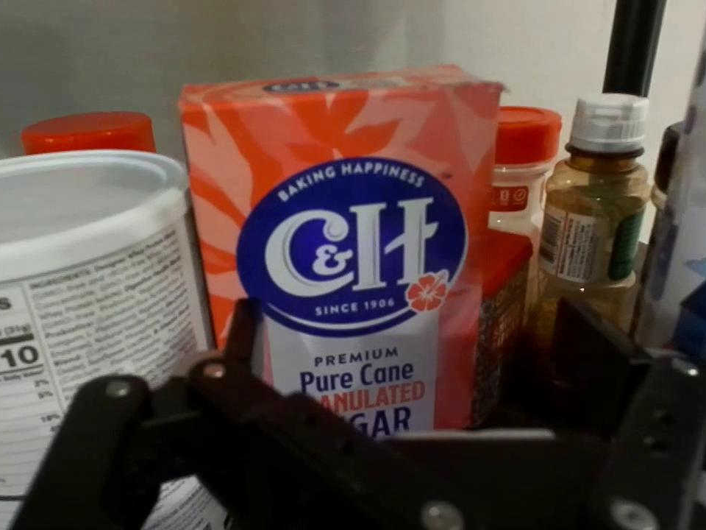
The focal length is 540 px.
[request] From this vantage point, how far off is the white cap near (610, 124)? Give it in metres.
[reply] 0.239 m
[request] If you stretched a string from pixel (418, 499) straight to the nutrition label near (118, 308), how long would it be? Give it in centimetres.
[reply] 10.2 cm
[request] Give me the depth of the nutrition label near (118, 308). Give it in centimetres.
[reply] 14.2 cm
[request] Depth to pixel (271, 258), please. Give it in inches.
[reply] 6.7 in
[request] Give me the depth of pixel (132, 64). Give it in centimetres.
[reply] 39.4 cm
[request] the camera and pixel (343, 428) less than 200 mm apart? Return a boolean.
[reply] True
